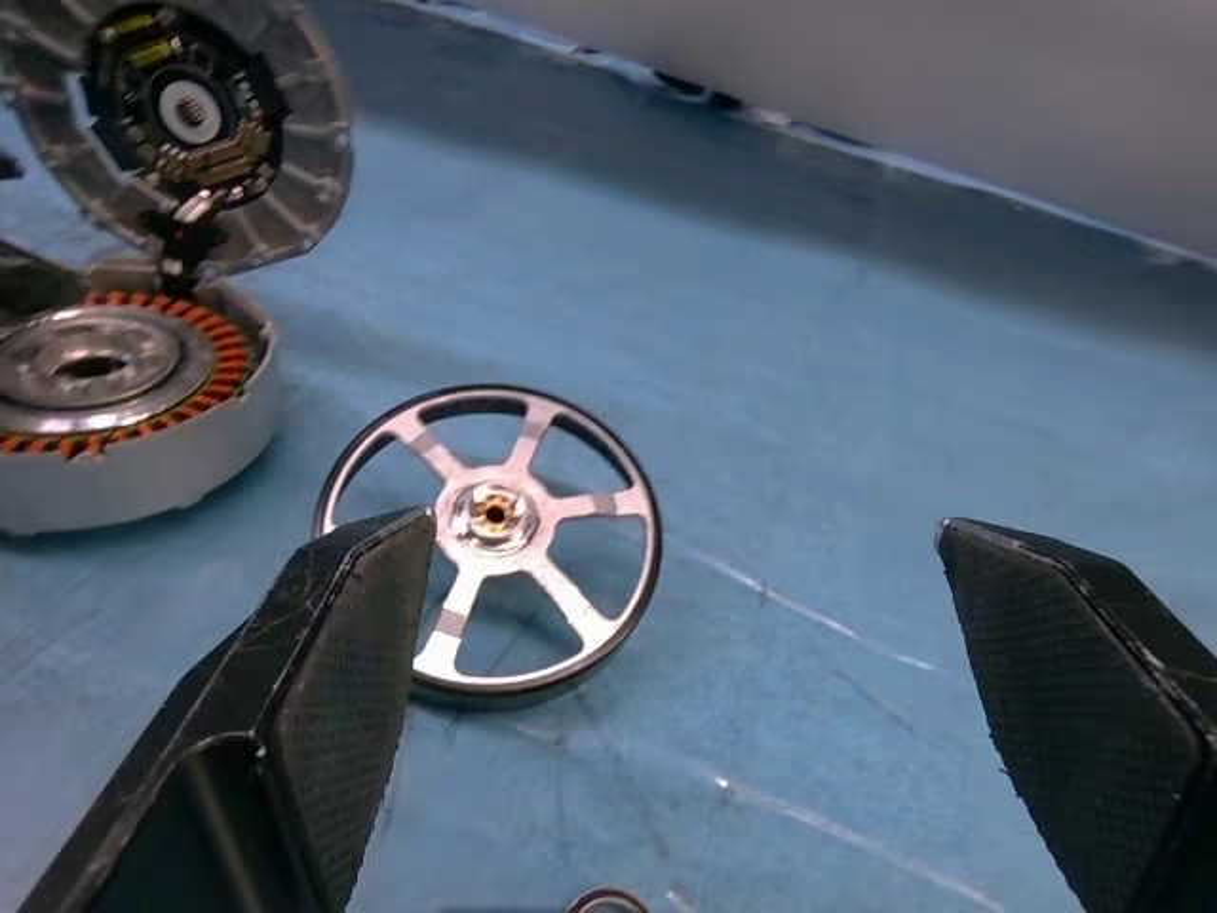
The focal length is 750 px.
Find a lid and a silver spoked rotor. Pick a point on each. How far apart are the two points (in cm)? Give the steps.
Lid: pixel (158, 109), depth: about 19.9 cm
Silver spoked rotor: pixel (497, 514), depth: about 18.4 cm
Offset across the image: about 14.4 cm
Depth offset = 19.9 - 18.4 = 1.5 cm
Total distance = sqrt(offset across the image^2 + depth offset^2) = sqrt(14.4^2 + 1.5^2) = 14.5 cm
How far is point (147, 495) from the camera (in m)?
0.184
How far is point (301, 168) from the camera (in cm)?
21.3
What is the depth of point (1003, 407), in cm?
32.9
